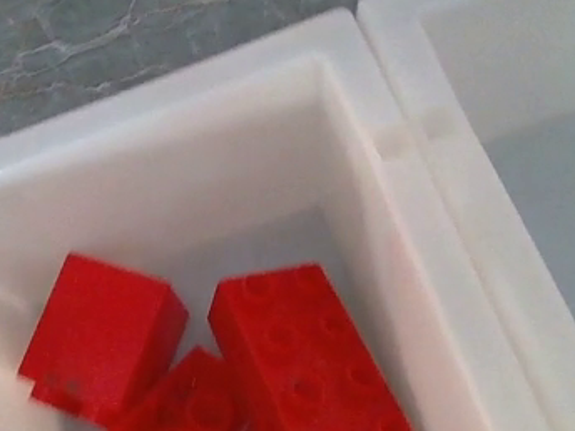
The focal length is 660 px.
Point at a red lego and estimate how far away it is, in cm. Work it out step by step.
Position in the image: (109, 326)
Edges: (75, 413), (133, 271)
Size in the image = sqrt((133 - 75)^2 + (413 - 271)^2) = 153 px
Physical size ≈ 4.2 cm
Depth = focal length * physical size / size in the image = 660 * 4.2 / 153 = 18.1 cm
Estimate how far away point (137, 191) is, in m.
0.162
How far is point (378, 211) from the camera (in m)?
0.137
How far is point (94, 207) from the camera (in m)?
0.164
